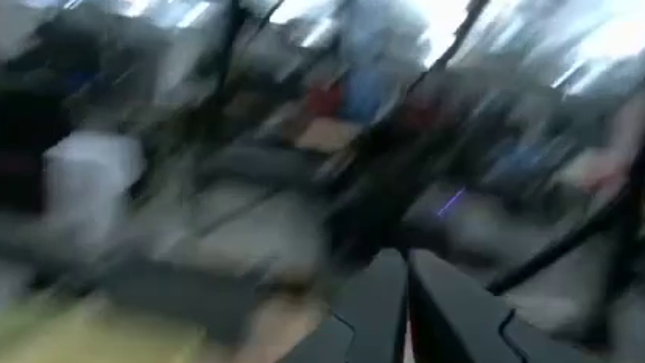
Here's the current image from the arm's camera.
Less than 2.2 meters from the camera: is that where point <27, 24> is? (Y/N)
N
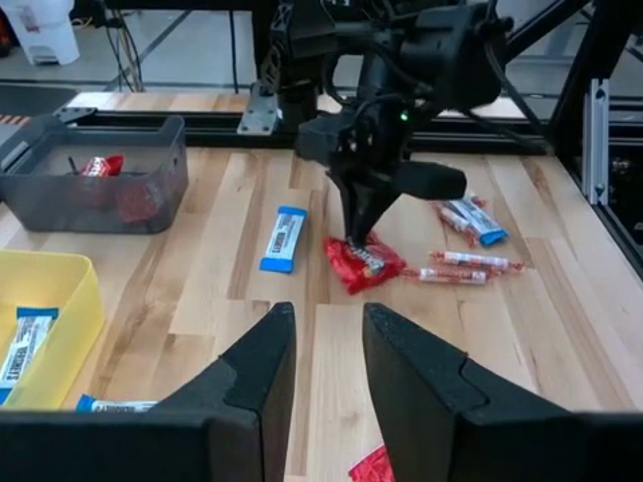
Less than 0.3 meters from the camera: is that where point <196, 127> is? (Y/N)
N
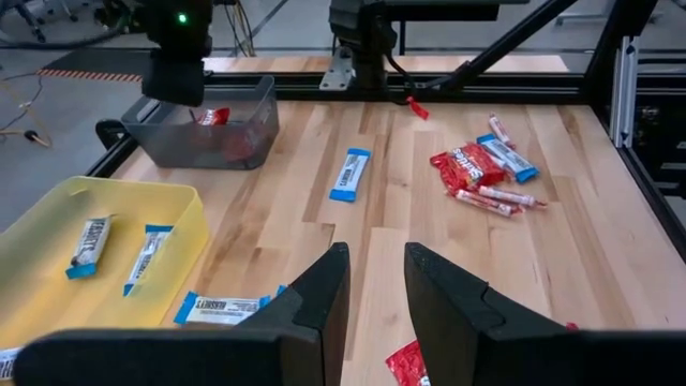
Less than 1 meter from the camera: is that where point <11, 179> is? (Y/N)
N
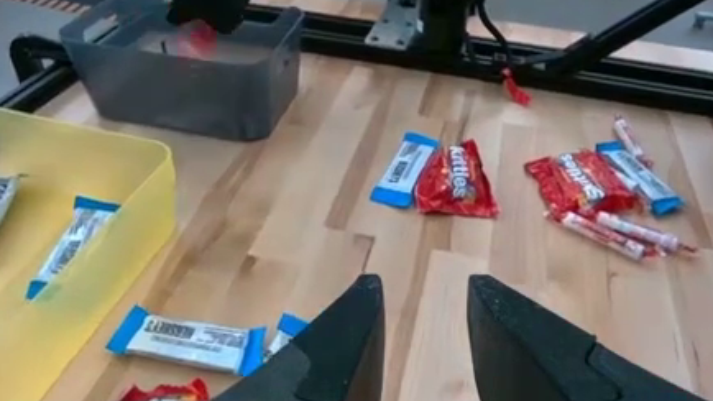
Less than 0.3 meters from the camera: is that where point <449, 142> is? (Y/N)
N
